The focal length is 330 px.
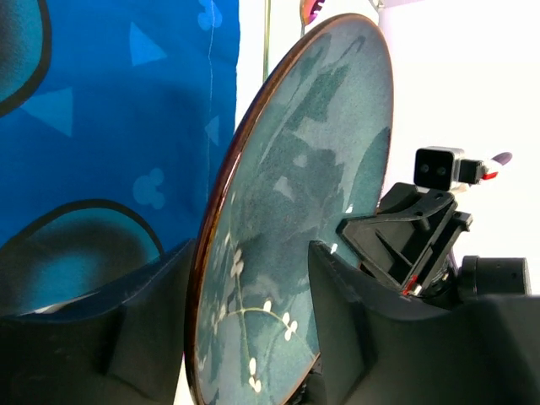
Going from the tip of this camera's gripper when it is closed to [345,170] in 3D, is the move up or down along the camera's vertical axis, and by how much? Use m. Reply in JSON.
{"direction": "up", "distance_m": 0.041}

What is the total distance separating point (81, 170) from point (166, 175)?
0.250ft

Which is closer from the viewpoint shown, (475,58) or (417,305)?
(417,305)

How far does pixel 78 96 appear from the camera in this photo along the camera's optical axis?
0.723 ft

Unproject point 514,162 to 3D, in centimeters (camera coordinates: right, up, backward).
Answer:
(49.7, 9.1, -65.3)

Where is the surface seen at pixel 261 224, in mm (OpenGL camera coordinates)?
(-2, -7, -143)

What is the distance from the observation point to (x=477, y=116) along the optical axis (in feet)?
2.23

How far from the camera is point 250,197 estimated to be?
12.4 centimetres

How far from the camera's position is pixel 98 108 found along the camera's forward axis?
23.3 centimetres

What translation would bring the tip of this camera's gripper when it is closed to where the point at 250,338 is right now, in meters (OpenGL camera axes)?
(-0.003, -0.048, -0.014)

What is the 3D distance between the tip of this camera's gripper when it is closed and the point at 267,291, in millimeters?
33

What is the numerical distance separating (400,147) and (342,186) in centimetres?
61.7

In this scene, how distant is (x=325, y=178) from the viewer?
0.20m

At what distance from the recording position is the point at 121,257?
10.50 inches

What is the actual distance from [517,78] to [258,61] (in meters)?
0.56

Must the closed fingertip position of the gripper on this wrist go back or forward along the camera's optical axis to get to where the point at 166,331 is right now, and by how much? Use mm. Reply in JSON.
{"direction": "back", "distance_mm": 46}

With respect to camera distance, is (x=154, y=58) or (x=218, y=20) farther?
(x=218, y=20)

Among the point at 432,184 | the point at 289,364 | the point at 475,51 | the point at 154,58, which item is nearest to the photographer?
the point at 289,364

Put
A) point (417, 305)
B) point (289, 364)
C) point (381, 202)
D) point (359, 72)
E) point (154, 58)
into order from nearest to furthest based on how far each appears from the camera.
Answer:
point (417, 305) < point (359, 72) < point (289, 364) < point (154, 58) < point (381, 202)

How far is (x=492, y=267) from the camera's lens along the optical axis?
12.35 inches

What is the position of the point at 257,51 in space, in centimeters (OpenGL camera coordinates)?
(-1.0, 18.2, -38.4)

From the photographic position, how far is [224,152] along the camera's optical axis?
35.5 cm

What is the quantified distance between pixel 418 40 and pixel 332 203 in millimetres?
691

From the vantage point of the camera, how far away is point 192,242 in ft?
0.47

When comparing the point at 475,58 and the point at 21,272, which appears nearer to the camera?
the point at 21,272

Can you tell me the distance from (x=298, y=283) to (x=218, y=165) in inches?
7.48

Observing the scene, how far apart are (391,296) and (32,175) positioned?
0.22m
